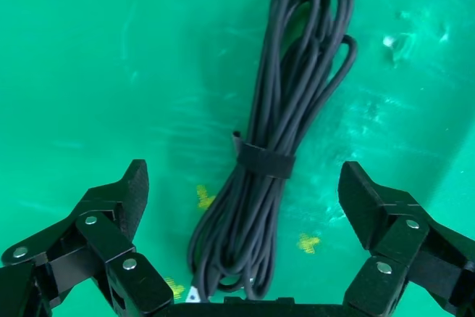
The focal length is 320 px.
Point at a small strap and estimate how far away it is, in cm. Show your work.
Pixel: (266, 161)
Edge pixels: (235, 148), (291, 172)
Span in the image = sqrt((291 - 235)^2 + (172 - 148)^2) = 61 px
True span: about 2.9 cm
Distance from the camera = focal length * true span / span in the image = 320 * 2.9 / 61 = 15.2 cm
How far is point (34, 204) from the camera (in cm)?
18.4
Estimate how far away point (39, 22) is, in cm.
16.4
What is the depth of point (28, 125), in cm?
17.5
